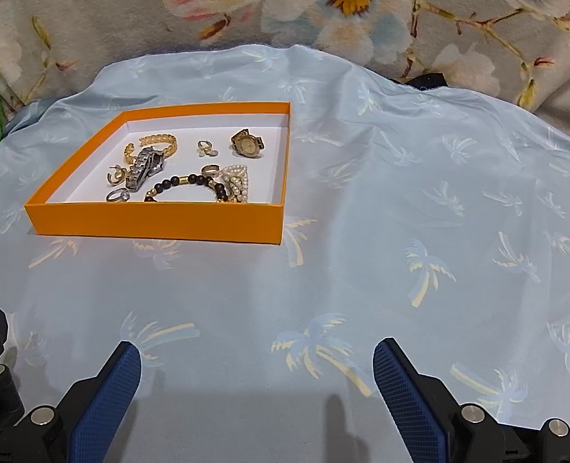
> Compute the depth of the gold watch at (247, 143) in camera coordinates. In millimeters, please.
310
> Distance of the orange tray at (157, 221) from the lens, in millimeters?
214
> Next: the spot at pixel (101, 75) or the silver watch at (145, 168), which is closer to the camera?
silver watch at (145, 168)
> Which is further into the scene, the spot at pixel (206, 397) or the spot at pixel (467, 230)?
spot at pixel (467, 230)
> How far from the camera would you say the spot at pixel (428, 100) is, in millimeters?
384
> i need the depth for the spot at pixel (452, 124)
In millimeters, please.
367
